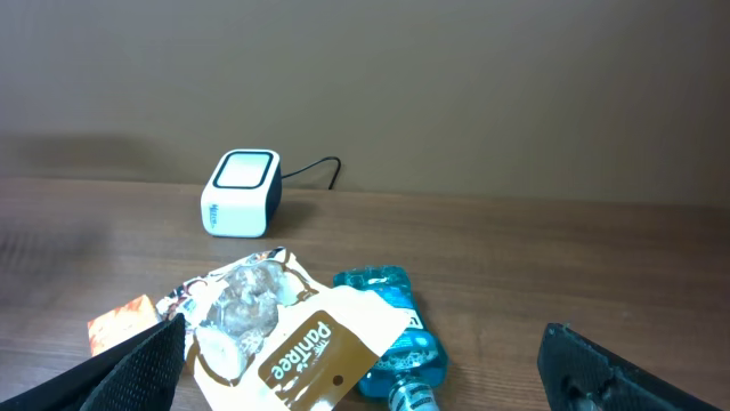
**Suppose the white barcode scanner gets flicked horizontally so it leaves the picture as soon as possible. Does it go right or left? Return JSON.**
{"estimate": "left"}

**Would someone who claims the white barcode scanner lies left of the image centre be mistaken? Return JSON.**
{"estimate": "no"}

